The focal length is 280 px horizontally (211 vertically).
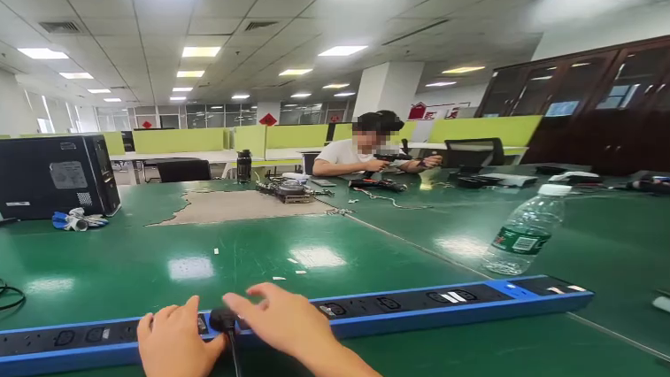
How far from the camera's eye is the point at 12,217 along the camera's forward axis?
26.05 inches

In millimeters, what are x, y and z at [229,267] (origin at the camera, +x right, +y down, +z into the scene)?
(-203, 223, 564)

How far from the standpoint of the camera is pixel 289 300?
297mm

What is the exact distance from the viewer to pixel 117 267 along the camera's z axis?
0.482 metres

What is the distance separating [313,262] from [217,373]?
1.308 feet

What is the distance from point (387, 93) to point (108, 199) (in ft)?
31.583

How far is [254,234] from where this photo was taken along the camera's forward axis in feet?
2.544

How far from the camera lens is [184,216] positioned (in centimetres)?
86.8

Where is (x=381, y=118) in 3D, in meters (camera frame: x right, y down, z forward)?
(0.235, -0.549, 2.153)

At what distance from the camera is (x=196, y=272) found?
51.4 cm

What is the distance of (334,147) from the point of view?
2.155m

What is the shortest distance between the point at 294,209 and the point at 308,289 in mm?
574

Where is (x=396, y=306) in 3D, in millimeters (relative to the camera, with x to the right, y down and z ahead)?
(91, 233, 470)

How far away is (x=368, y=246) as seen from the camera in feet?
2.640

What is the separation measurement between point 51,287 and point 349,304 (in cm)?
55.3

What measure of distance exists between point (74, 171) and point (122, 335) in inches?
32.27

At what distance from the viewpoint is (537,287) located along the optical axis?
2.070ft
